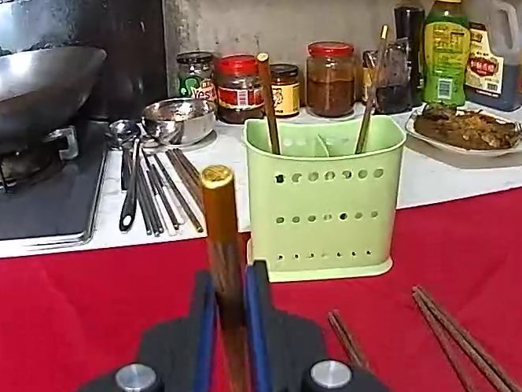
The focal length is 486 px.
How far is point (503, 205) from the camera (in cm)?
53.5
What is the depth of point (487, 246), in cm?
46.4
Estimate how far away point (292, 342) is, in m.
0.09
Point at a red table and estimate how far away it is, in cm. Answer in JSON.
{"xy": [8, 346], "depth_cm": 36.9}
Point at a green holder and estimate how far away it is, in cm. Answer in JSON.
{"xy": [322, 209], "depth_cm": 41.6}
